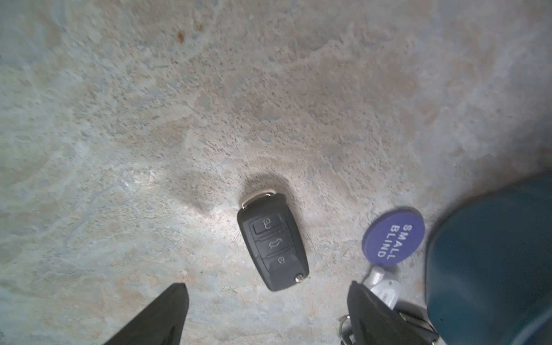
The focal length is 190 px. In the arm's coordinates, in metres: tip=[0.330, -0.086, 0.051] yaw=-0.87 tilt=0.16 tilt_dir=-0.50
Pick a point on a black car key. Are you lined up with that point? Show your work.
Black car key: at (269, 229)
Going straight down, the gripper lands at: (263, 254)
Error right in the picture ≈ 0.003 m
Error up in the picture ≈ 0.016 m
Picture right, in the arm's axes = (cos(yaw), sin(yaw)) = (cos(-0.87), sin(-0.87)) = (0.645, -0.764)
Picture up, in the arm's axes = (-sin(yaw), cos(yaw)) = (0.764, 0.645)
Move = error right × picture right + error up × picture up = 0.003 × (0.645, -0.764) + 0.016 × (0.764, 0.645) = (0.014, 0.008) m
New position = tip + move = (0.330, -0.086) + (0.014, 0.008) = (0.344, -0.078) m
Distance to move = √(0.014² + 0.008²) = 0.016 m
Lined up (within 0.02 m)? 0.016 < 0.02, so yes
